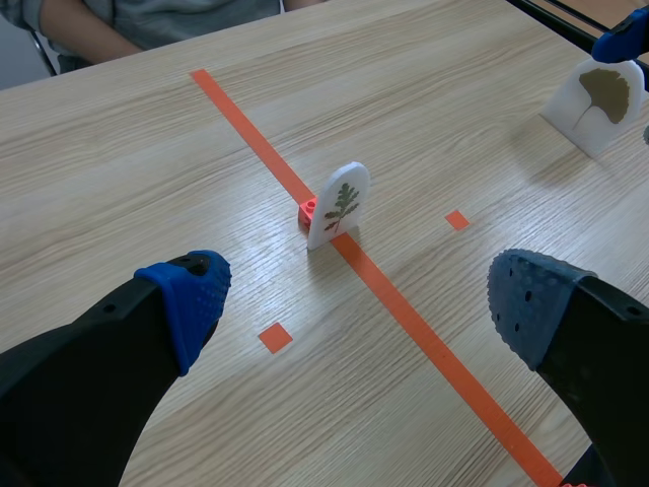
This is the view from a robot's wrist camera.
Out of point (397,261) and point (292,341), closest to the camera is point (292,341).
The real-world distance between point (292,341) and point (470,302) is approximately 16.2 cm.
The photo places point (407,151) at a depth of 44.3 cm.
